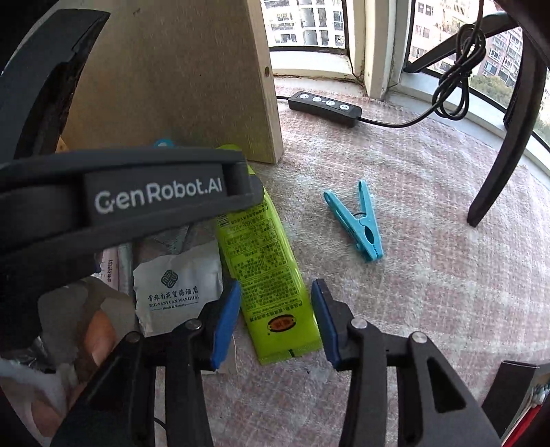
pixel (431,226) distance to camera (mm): 121
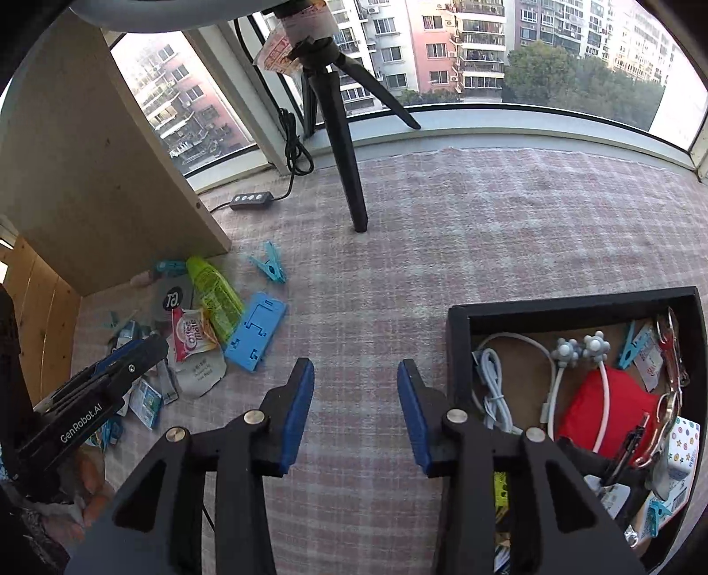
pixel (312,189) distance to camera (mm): 315
